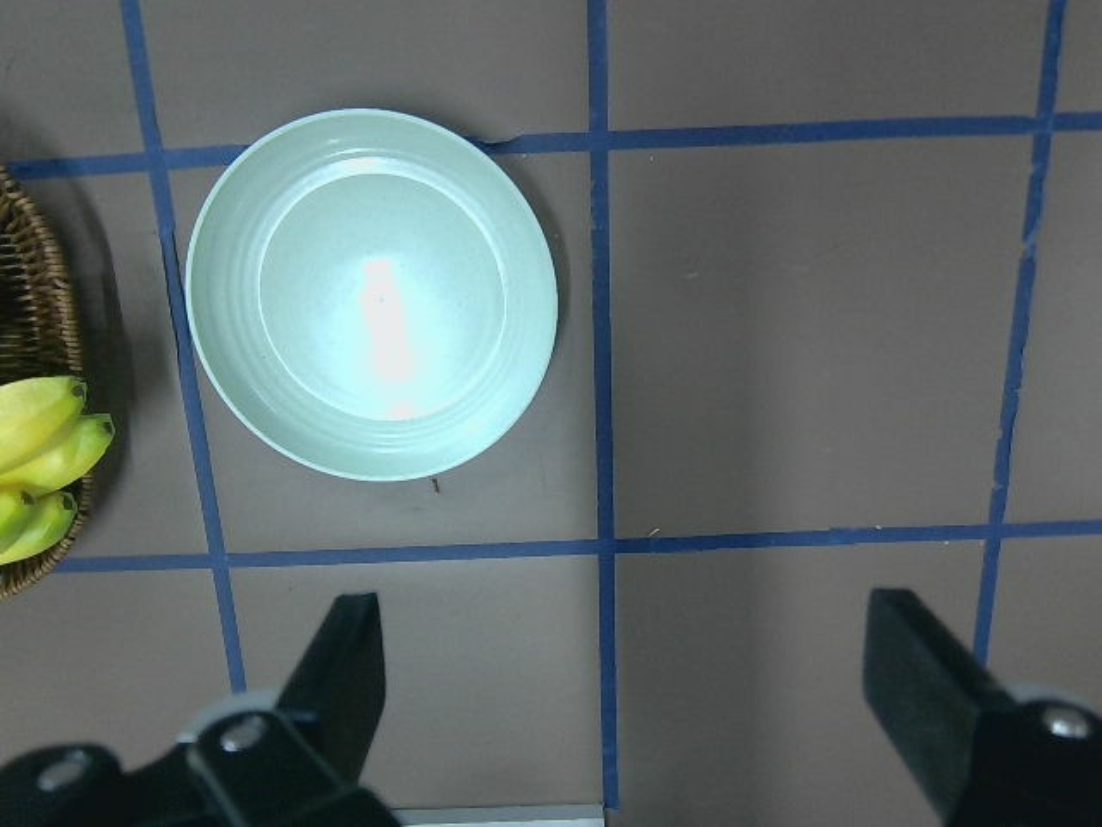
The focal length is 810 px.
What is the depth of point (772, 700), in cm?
52.4
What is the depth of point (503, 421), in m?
0.451
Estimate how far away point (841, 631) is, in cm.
51.1
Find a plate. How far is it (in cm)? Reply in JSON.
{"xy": [372, 302], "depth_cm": 44.5}
